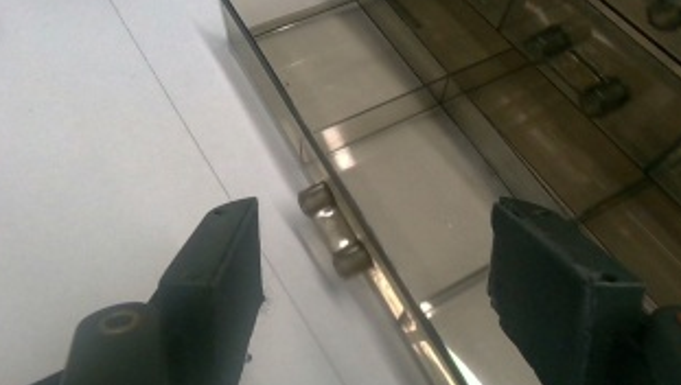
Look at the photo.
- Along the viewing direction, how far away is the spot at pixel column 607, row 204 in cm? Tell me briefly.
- About 18.3 cm from the camera.
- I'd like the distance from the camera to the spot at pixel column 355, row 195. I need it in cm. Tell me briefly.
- 18.4 cm or so.
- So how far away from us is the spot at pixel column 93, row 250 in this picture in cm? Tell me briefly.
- Approximately 16.8 cm.
